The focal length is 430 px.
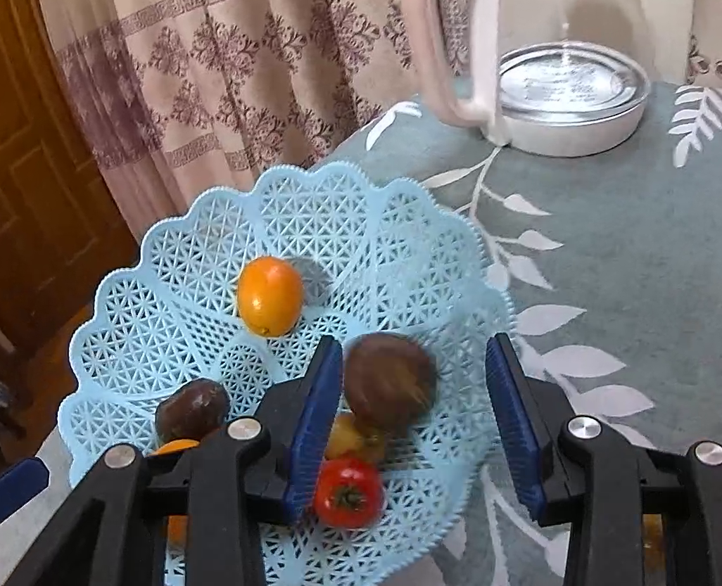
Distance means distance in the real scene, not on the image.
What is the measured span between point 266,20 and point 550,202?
61.0 centimetres

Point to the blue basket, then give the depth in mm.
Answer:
[191,258], 242 mm

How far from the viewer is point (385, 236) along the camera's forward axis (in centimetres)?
22.0

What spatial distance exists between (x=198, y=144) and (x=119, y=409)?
1.052m

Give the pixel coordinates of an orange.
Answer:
(270, 294)

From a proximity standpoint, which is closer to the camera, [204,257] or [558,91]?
[204,257]

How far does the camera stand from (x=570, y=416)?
0.273ft

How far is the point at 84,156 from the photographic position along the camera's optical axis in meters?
1.380

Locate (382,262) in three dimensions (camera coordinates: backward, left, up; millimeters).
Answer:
(-224, -11, 16)

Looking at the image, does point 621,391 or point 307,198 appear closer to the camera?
point 621,391

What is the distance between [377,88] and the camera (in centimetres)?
56.4

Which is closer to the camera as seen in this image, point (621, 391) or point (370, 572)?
point (370, 572)

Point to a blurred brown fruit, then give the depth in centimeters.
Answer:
(390, 381), 17.1 centimeters

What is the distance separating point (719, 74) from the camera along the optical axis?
26.9cm

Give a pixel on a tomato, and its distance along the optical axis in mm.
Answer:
(346,492), 140 mm

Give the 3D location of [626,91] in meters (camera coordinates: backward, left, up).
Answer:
(-0.261, -0.203, 0.152)

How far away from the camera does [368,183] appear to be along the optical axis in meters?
0.217

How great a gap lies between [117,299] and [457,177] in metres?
0.234

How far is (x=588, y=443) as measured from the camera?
0.071m

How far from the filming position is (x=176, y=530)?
0.141 meters

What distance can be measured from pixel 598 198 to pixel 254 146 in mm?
656
